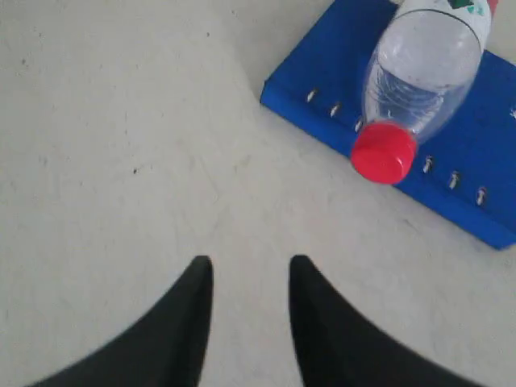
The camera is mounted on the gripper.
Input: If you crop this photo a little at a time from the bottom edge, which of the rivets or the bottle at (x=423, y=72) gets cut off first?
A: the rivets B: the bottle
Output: A: the rivets
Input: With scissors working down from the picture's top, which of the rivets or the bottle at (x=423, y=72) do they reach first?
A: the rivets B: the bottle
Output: B: the bottle
